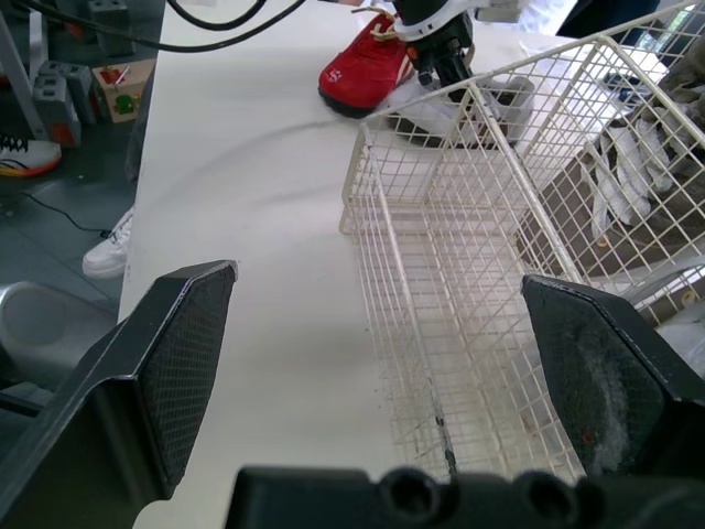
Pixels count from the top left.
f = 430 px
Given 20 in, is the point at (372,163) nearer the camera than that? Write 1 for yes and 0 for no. 1
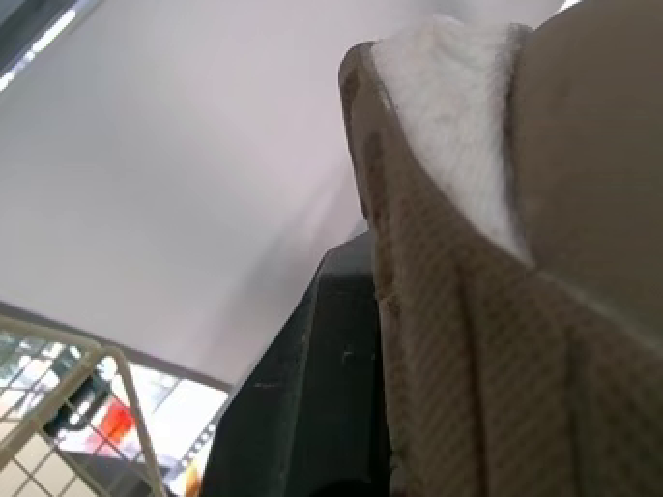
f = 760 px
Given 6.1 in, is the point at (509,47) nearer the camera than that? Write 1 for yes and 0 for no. 1
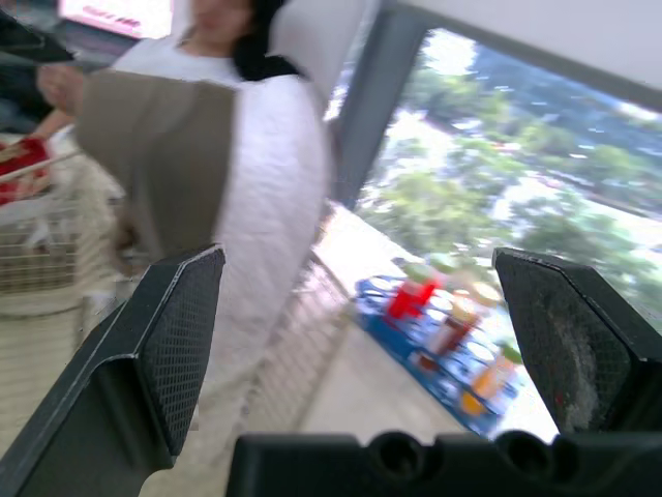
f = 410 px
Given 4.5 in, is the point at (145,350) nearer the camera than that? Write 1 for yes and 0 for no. 1
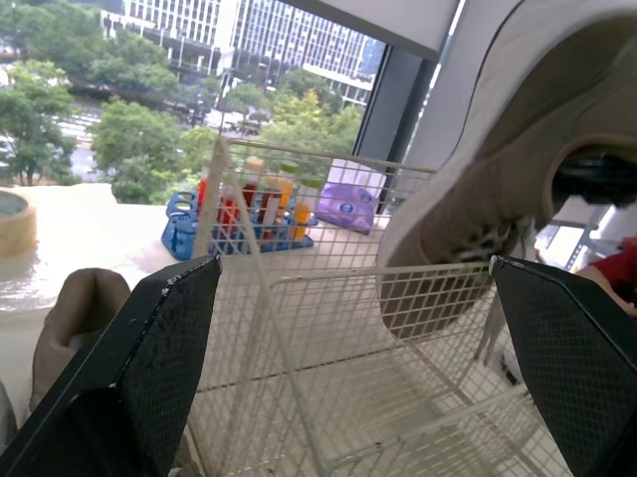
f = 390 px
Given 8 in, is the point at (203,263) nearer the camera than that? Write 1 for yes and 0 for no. 1
